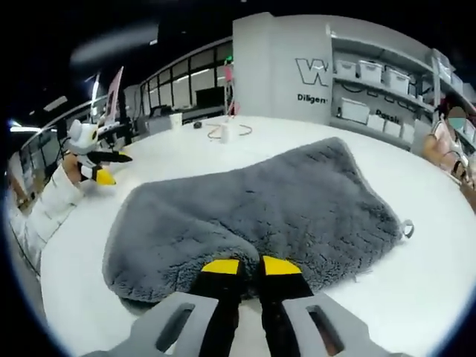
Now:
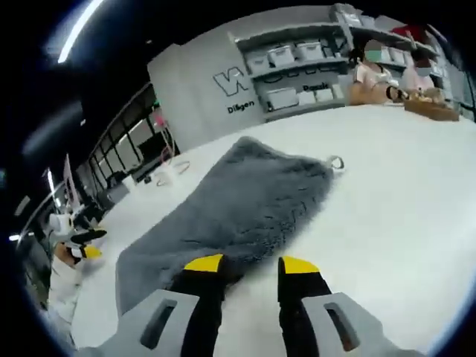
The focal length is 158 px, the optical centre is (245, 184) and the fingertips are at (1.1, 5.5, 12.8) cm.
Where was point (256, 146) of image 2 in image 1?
[347, 158]
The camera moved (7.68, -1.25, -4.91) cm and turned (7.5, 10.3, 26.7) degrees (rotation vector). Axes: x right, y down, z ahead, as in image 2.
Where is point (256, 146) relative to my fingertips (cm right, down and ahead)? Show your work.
Same point in image 1: (347, 158)
Lens distortion: too large to triangulate
Depth by eye ~ 26.6 cm
Right of the camera ~ 1.9 cm
Down from the camera ~ -6.7 cm
Offset = (right, down, depth) - fingertips = (1.9, -6.7, 26.6) - (1.1, 5.5, 12.8) = (0.8, -12.2, 13.8) cm
Is that point where the fingertips would close? no
